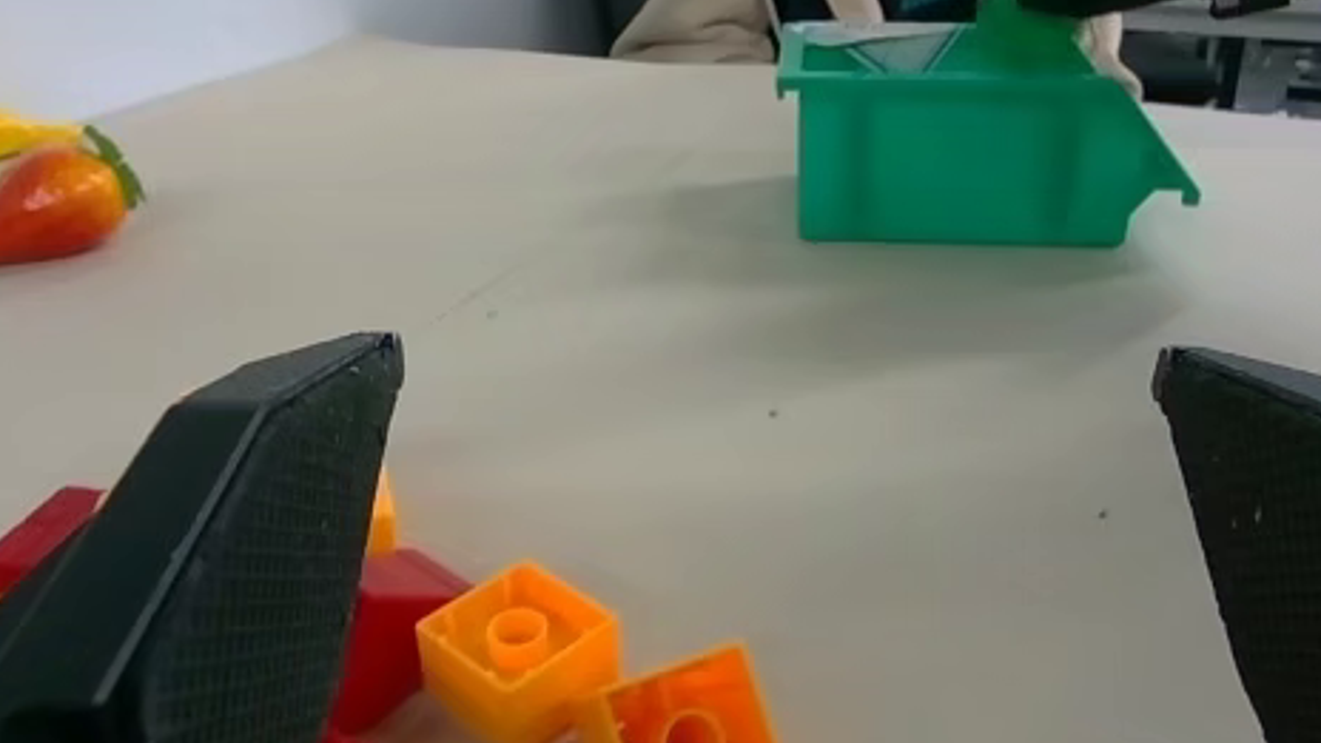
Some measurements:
need width of the block seen at [522, 647]
(Unit: inches)
About 1.4in, judging by the image.
What is the distance between the camera and the block seen at [522, 647] (inches)?
8.9in, roughly.
